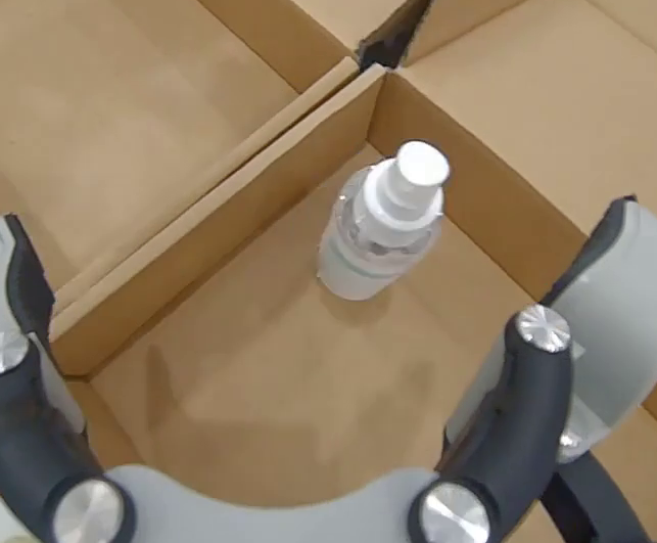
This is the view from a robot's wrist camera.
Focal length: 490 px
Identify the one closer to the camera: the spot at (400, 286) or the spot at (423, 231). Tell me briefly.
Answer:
The spot at (423, 231), by the look of it.
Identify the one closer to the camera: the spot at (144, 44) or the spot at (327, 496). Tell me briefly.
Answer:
The spot at (327, 496), by the look of it.
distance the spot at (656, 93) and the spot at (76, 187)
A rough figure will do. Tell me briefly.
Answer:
About 36 cm.
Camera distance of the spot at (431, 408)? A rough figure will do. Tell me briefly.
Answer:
About 26 cm from the camera.
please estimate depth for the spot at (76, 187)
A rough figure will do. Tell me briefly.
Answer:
About 27 cm from the camera.
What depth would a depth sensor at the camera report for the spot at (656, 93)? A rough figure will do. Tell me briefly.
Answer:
Somewhere near 29 cm.
